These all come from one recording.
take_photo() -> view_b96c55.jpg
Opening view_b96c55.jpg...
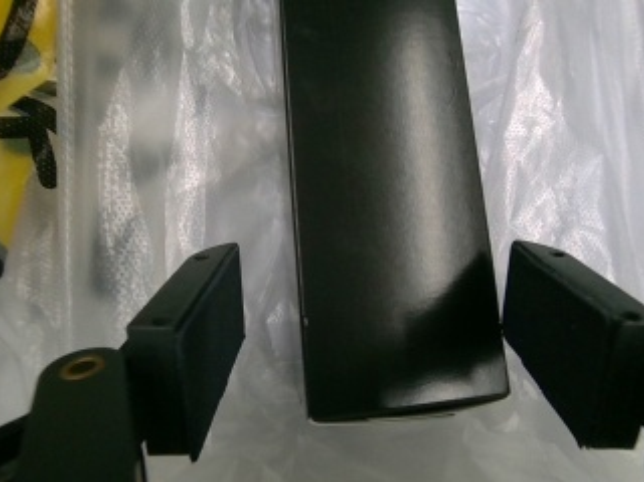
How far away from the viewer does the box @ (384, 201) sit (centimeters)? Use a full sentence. The image puts the box @ (384, 201) at a depth of 10.3 cm.
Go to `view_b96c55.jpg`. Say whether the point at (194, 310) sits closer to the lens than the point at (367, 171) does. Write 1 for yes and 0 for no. 1
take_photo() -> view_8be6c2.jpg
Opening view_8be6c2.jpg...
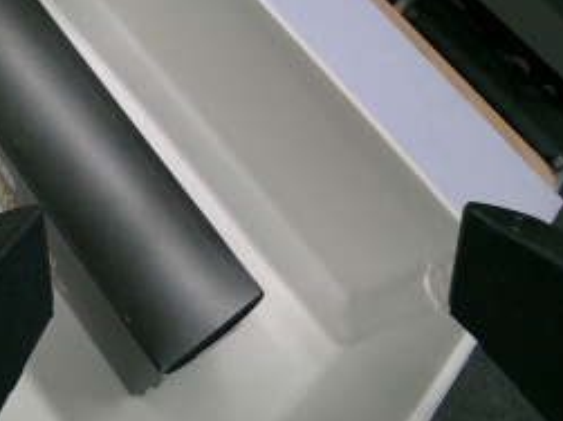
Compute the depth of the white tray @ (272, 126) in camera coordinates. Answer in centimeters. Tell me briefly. The white tray @ (272, 126) sits 24.8 cm from the camera.
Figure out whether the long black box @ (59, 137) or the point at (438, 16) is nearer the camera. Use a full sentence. Comparing the point at (438, 16) and the long black box @ (59, 137), the smaller distance from the camera belongs to the long black box @ (59, 137).
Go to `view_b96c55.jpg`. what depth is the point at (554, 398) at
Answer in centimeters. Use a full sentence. The range from the camera to the point at (554, 398) is 7.7 cm.
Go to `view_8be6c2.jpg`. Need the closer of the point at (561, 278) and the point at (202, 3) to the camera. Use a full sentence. Depth-wise, of the point at (561, 278) and the point at (202, 3), the nearer is the point at (561, 278).
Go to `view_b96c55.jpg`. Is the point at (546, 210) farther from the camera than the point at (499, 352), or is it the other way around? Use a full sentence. Comparing how far the point at (546, 210) and the point at (499, 352) are from the camera, the farther is the point at (546, 210).
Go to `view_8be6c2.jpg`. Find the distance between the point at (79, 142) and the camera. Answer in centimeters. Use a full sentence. Seen from the camera, the point at (79, 142) lies at a depth of 16.9 cm.
